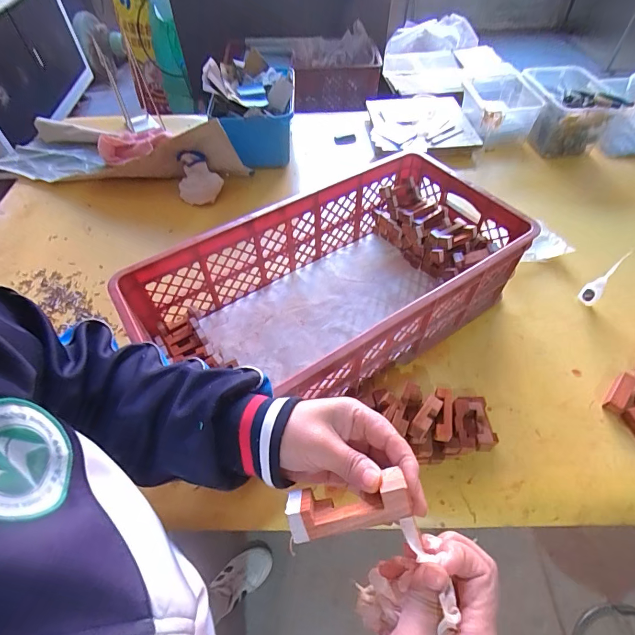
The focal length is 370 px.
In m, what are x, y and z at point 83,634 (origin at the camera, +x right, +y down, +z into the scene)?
(-0.110, 0.148, 0.175)

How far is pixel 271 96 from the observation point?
1.007m

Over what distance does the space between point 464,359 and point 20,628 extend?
65.2cm

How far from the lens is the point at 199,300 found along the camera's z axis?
0.700 meters

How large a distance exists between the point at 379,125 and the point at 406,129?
99mm

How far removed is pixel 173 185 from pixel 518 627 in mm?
1439

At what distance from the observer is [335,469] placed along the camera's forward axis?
25.4 cm

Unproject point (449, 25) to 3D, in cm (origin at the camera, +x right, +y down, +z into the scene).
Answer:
(68.2, -150.6, 192.3)

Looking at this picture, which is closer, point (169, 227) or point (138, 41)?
point (169, 227)

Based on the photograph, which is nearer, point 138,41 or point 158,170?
point 158,170

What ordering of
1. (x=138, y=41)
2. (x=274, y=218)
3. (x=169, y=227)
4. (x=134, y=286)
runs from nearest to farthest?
(x=134, y=286) < (x=274, y=218) < (x=169, y=227) < (x=138, y=41)

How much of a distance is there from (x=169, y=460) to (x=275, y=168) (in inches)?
35.10

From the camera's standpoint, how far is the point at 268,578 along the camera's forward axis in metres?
1.055

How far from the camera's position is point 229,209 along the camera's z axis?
3.122 feet

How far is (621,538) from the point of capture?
3.448ft

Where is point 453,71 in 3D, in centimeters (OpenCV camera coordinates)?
(65.3, -118.0, 178.8)

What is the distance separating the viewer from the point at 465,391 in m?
0.645

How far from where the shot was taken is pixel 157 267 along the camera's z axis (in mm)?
602

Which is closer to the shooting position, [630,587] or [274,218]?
[274,218]

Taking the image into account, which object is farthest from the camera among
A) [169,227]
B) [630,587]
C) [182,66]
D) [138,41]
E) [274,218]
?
[138,41]

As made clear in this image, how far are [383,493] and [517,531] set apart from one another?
1090mm

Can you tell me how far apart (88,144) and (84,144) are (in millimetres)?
15

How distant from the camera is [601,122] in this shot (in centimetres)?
100.1
